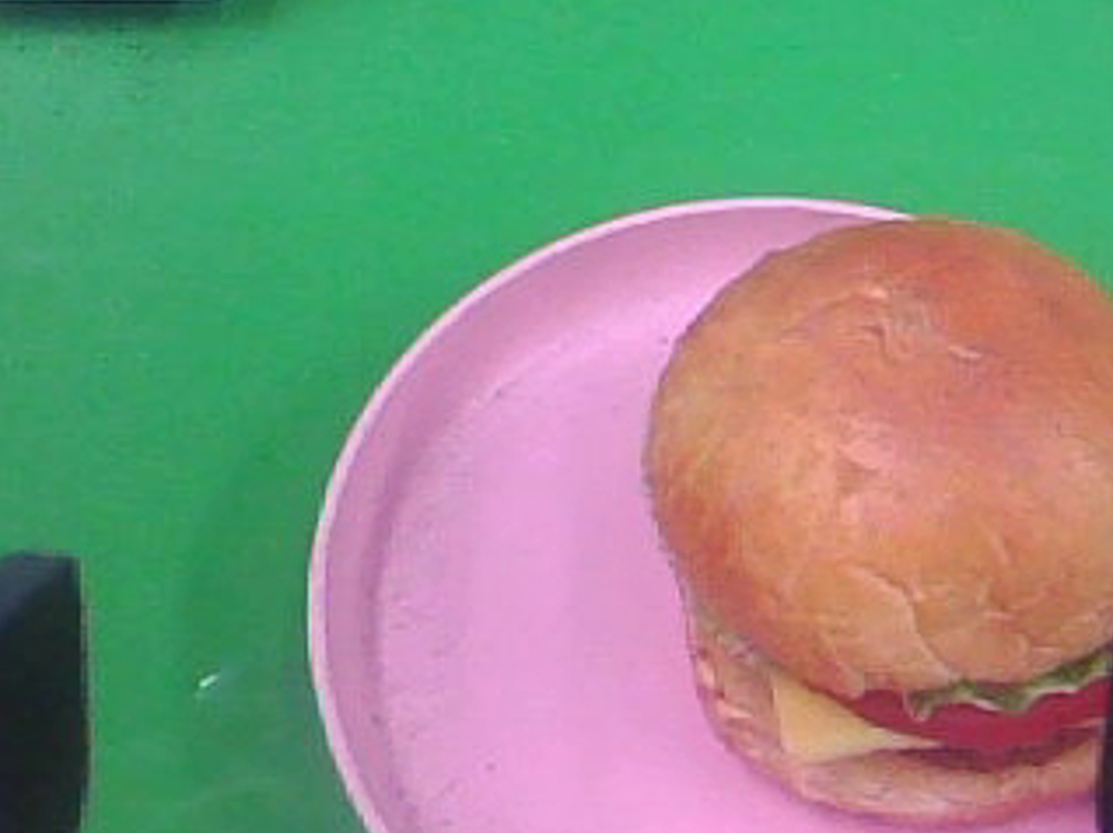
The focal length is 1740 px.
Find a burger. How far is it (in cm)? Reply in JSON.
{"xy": [911, 474], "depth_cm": 30.7}
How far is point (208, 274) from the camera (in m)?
0.476
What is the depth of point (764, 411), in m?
0.320
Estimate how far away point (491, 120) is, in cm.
51.3
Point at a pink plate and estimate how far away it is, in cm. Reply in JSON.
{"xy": [512, 684], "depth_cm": 38.4}
